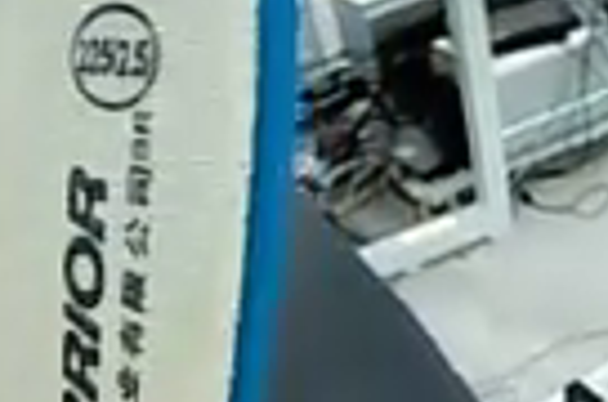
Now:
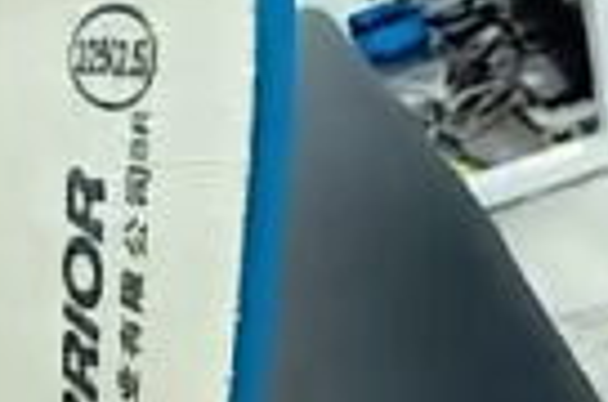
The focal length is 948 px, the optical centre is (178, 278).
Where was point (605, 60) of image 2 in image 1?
[482, 129]
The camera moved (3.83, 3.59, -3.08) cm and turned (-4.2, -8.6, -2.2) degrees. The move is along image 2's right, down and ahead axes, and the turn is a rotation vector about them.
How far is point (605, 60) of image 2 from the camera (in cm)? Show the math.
Same point in image 1: (482, 129)
Lens distortion: too large to triangulate
Depth: about 163.7 cm
